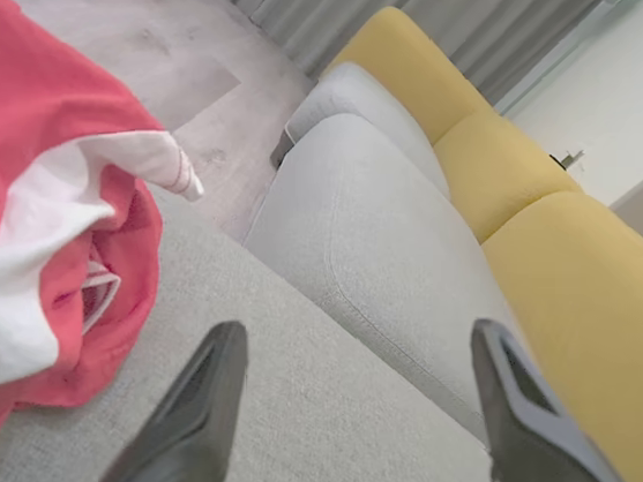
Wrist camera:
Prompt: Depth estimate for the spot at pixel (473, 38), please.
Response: 358.5 cm

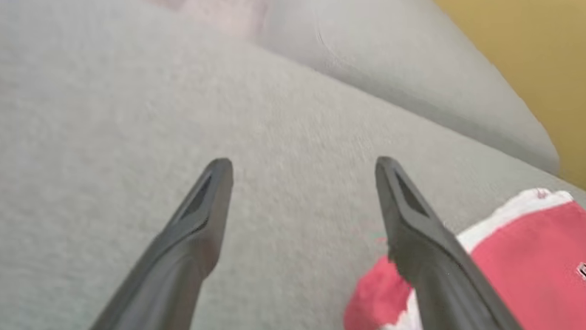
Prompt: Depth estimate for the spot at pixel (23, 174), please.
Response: 15.4 cm

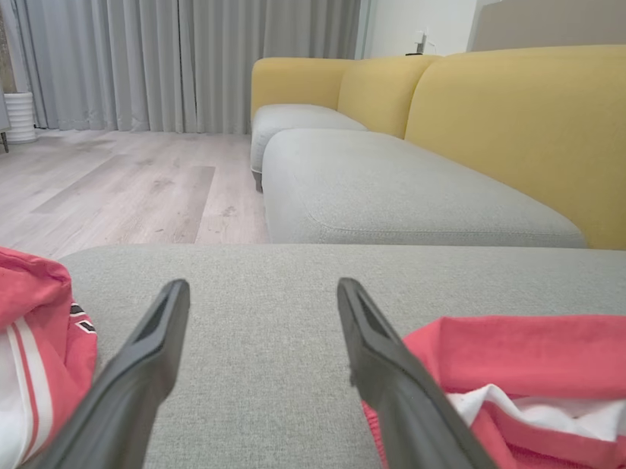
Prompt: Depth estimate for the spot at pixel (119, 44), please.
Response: 320.2 cm

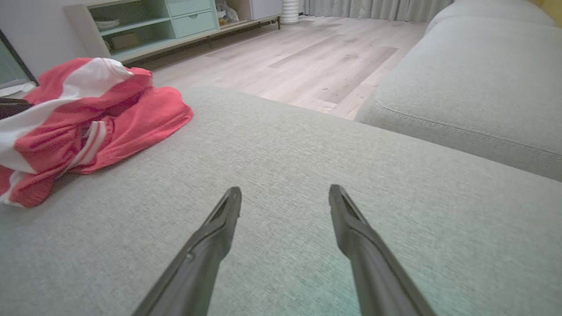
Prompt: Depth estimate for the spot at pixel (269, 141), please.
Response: 25.7 cm

